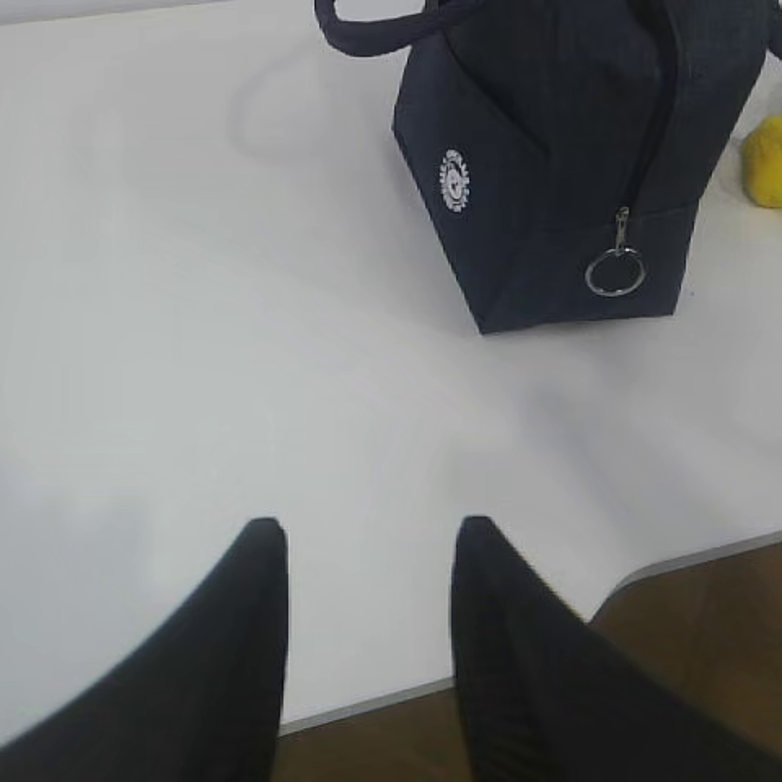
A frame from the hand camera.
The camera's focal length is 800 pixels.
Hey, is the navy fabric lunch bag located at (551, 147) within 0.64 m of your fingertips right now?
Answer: Yes
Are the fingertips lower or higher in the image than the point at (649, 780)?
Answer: Higher
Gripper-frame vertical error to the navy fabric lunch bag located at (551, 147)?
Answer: Up 0.039 m
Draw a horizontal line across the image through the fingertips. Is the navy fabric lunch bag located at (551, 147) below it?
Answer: No
